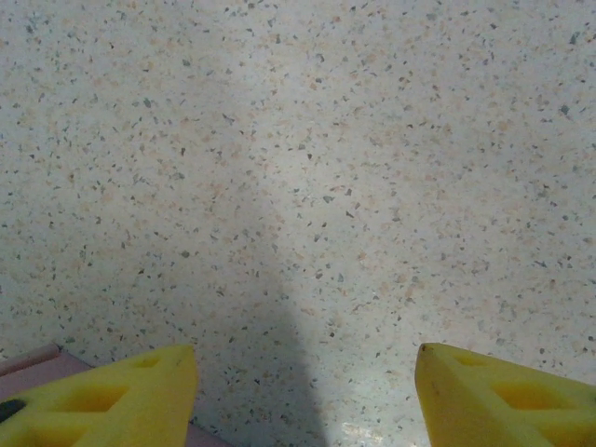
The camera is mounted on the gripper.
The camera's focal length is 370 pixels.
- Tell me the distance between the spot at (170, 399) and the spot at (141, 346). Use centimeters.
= 10.6
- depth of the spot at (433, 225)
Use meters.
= 0.162
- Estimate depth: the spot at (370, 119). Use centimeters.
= 16.5
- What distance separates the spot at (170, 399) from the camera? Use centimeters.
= 7.8
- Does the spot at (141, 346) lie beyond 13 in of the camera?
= No
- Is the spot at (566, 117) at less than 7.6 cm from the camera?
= No
